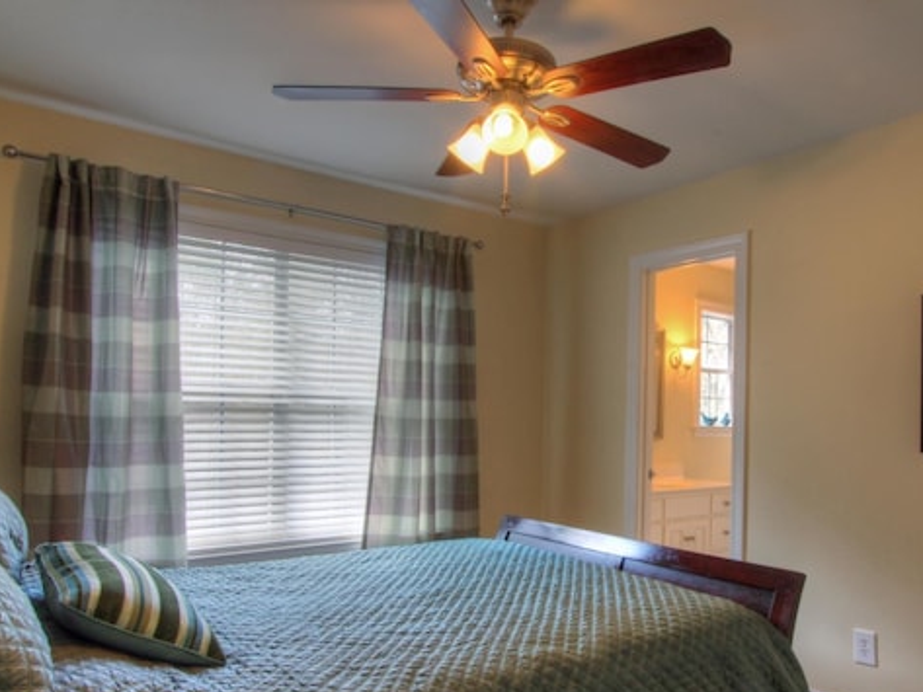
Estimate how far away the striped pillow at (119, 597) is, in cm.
145.5
